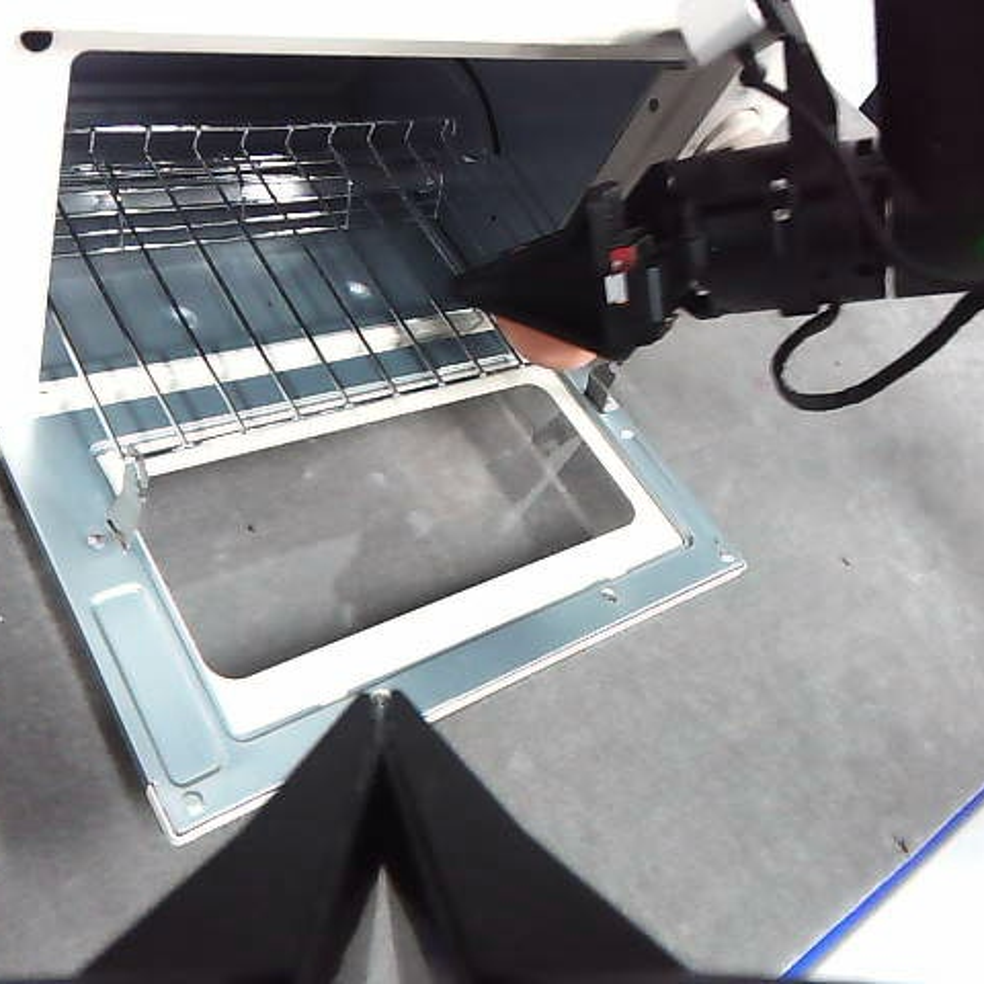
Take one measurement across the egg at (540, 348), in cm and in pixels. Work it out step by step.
Actual size ≈ 4.3 cm
Endpoints: (502, 334), (584, 365)
Apparent size = √((584 - 502)² + (365 - 334)²) = 88 px
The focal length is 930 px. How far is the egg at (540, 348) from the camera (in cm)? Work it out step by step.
Distance = focal length × actual size / apparent size = 930 × 4.3 / 88 = 45.4 cm
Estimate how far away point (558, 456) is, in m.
0.502
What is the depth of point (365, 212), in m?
0.520
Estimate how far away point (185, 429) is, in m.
0.376
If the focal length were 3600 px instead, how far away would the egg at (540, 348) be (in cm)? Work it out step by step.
Distance = focal length × actual size / apparent size = 3600 × 4.3 / 88 = 175.9 cm
